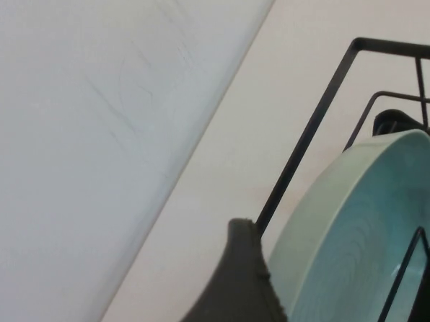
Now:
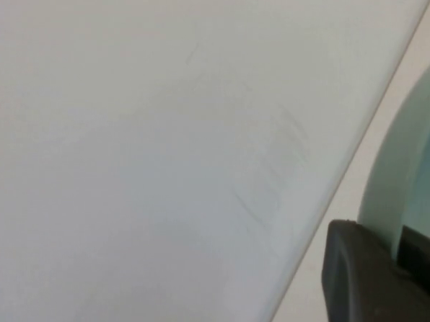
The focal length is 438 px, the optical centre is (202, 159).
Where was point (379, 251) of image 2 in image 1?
on the gripper
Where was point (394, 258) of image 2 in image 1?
on the gripper
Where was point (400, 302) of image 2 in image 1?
on the gripper
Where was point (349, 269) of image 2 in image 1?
on the gripper
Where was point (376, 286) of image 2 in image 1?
on the gripper
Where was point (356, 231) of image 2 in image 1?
on the gripper
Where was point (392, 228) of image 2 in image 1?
on the gripper
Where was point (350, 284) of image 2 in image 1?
on the gripper
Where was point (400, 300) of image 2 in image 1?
on the gripper
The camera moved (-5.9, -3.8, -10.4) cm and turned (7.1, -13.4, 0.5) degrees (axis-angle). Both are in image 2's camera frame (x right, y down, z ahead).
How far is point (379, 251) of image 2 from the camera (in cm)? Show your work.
Match in image 1: it moves with the camera, so can't triangulate
Estimated depth ≈ 9.5 cm
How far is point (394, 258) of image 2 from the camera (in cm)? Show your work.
Match in image 1: it moves with the camera, so can't triangulate
Estimated depth ≈ 9.3 cm
